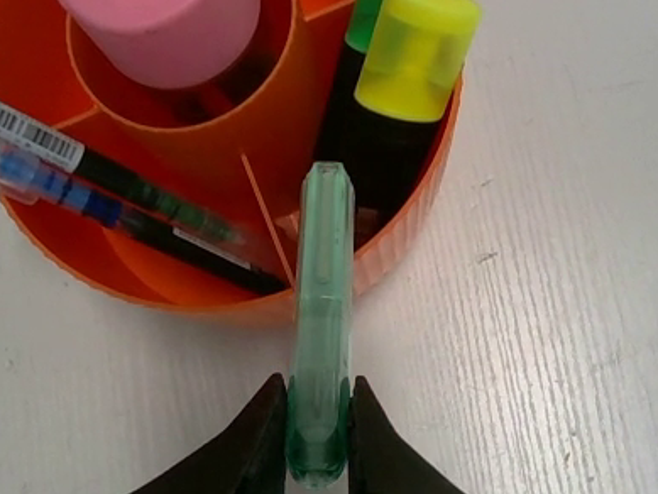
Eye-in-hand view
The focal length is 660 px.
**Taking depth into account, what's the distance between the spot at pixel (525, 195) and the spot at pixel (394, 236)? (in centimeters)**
10.3cm

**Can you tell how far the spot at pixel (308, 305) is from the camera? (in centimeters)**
14.3cm

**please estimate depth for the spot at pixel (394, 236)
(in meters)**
0.197m

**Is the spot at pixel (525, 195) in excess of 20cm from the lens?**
Yes

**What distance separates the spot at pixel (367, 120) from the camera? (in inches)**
7.6in

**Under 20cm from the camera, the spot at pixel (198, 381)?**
No

